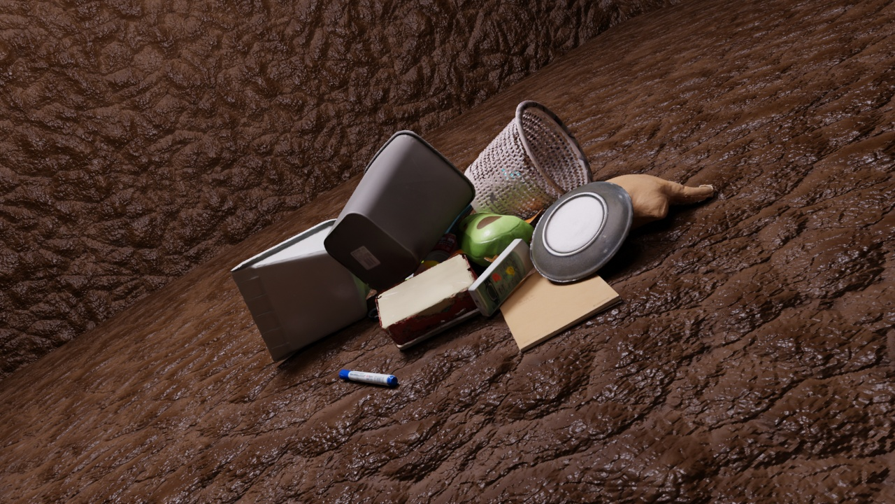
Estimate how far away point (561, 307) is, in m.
0.937
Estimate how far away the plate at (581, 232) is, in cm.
97.4
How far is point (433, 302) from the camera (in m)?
0.991
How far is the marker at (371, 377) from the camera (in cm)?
99.1
